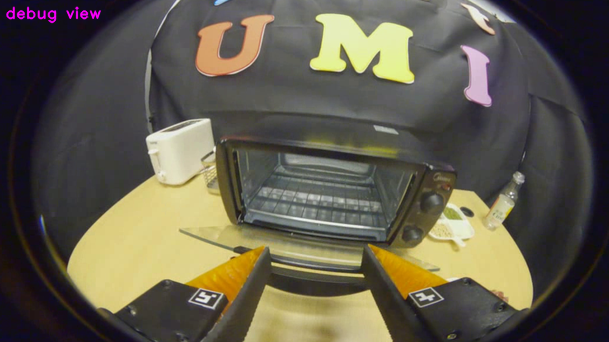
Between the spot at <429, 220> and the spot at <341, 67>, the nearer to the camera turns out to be the spot at <429, 220>.
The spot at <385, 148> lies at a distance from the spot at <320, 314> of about 29 centimetres.
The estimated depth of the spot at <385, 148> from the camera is 25 centimetres.
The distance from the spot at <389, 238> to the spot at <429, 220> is 8 centimetres.
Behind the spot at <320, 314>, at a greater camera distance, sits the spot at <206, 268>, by 6 centimetres.
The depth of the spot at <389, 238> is 28 centimetres.
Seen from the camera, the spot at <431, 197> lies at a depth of 22 centimetres.
